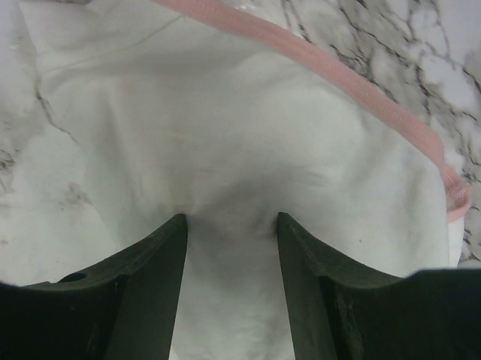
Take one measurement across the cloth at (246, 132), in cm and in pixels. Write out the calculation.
True span ≈ 14.3 cm
Edge pixels: (98, 212), (352, 77)
Span in pixels = √((352 - 98)² + (212 - 77)²) = 288 px
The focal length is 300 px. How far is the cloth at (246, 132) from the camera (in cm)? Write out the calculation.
Distance from the camera = focal length × true span / span in pixels = 300 × 14.3 / 288 = 14.9 cm
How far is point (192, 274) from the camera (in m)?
0.161
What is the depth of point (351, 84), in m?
0.137
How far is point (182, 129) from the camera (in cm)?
14.3
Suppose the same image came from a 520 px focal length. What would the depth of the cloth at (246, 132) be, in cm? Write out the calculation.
Distance from the camera = focal length × true span / span in pixels = 520 × 14.3 / 288 = 25.8 cm
